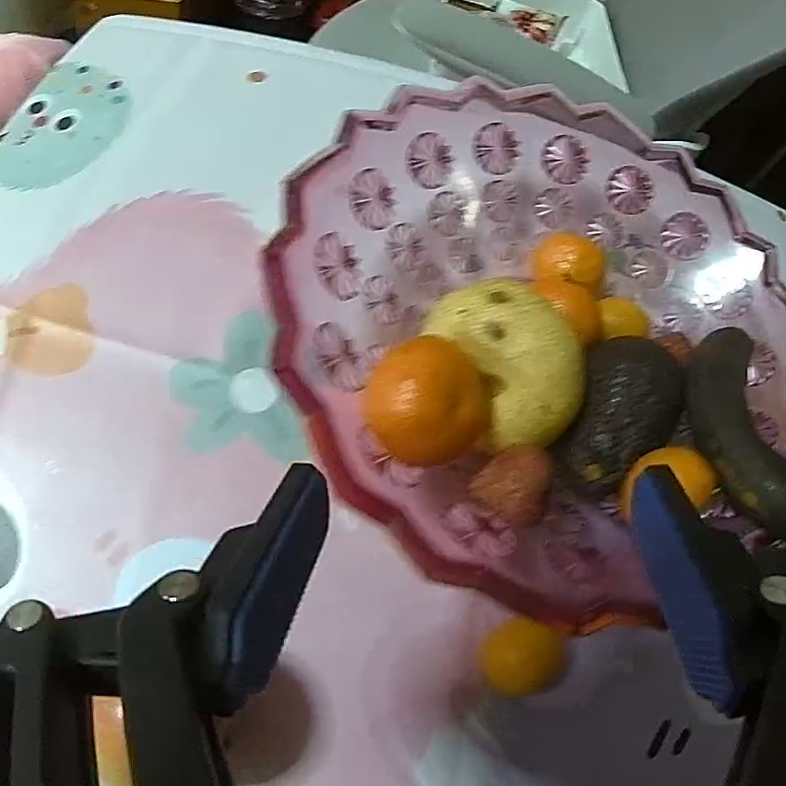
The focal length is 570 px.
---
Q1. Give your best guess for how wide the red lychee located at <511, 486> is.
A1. about 0.031 m

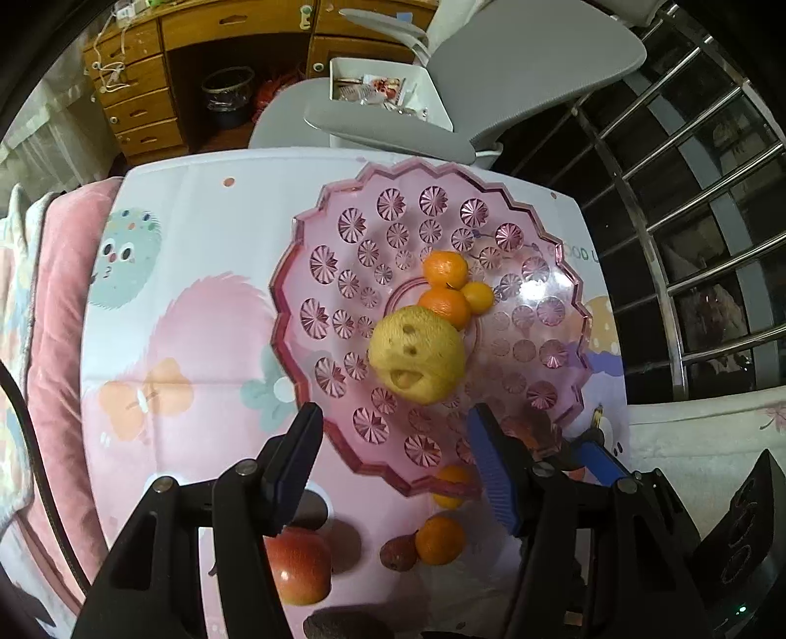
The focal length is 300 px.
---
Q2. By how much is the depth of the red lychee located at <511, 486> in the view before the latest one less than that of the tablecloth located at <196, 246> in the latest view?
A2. 0.041 m

